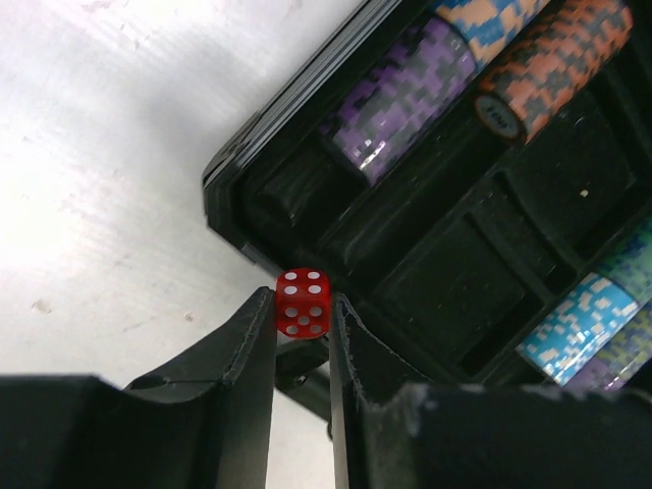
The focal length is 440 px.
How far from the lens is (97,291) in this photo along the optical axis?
0.220 m

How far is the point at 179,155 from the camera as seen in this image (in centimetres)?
21.0

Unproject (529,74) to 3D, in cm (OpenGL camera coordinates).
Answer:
(9.2, 7.7, -20.1)

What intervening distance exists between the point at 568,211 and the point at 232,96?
216 millimetres

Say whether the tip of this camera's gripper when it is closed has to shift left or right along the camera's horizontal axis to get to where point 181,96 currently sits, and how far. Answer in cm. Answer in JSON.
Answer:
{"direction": "left", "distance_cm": 5.9}

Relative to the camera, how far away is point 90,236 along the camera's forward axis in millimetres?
211

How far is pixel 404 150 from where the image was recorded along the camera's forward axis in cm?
19.9

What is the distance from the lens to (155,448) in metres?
0.041

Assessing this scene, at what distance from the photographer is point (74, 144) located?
7.71 inches

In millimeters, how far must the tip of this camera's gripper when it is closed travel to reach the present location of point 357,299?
78

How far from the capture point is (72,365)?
0.752ft

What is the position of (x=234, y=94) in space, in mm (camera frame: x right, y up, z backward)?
(-43, 71, -208)

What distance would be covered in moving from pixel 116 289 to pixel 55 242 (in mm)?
36

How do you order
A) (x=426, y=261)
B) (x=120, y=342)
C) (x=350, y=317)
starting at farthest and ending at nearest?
1. (x=426, y=261)
2. (x=120, y=342)
3. (x=350, y=317)

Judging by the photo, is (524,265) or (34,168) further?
(524,265)

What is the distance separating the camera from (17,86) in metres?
0.183

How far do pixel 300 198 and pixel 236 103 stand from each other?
0.054 metres

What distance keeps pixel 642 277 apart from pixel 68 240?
0.322 metres

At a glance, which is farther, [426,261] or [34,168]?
[426,261]

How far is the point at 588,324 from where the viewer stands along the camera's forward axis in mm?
269

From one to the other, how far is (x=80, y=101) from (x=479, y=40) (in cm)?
17.3

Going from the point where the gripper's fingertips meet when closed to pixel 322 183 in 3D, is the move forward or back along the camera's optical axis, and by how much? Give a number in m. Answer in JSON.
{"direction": "forward", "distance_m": 0.067}

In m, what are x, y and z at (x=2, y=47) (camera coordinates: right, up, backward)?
(-0.133, 0.081, -0.177)

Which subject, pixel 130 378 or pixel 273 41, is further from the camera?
pixel 130 378

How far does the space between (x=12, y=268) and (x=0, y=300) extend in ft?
0.059

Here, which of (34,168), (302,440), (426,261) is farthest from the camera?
(302,440)

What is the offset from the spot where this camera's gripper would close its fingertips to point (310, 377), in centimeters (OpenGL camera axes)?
(-0.1, -5.6, -10.0)
